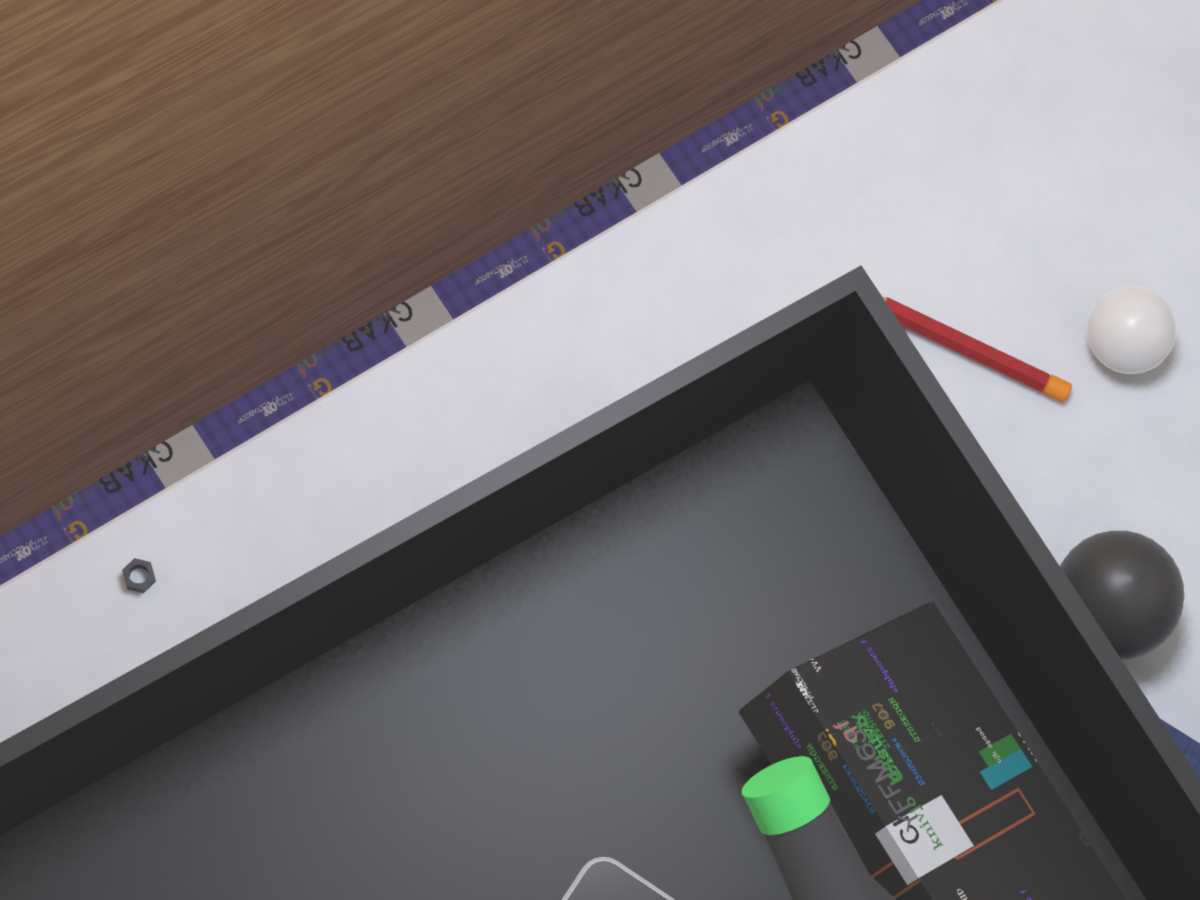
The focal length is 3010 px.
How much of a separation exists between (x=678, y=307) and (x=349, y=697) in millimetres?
235

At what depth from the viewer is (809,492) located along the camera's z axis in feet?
4.41

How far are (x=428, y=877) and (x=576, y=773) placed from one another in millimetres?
78

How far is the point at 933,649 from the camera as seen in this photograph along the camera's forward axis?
1.28 m

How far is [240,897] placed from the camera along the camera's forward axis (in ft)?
4.16

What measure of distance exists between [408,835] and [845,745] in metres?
0.19

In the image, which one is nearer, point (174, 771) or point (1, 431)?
point (174, 771)

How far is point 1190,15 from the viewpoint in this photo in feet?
4.72

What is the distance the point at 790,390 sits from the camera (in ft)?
4.45

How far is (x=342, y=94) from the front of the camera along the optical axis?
169.7 centimetres

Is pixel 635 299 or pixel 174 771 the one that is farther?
pixel 635 299

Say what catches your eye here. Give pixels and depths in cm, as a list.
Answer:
- ball (1127,589): 128.9 cm

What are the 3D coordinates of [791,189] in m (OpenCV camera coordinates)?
(0.089, -0.120, 1.391)

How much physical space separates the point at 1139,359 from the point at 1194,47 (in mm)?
177

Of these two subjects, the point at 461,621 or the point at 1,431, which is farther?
the point at 1,431

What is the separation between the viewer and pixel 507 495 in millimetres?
1227

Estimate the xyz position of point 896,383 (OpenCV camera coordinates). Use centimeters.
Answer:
(12.4, -2.8, 126.1)

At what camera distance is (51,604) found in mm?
1299
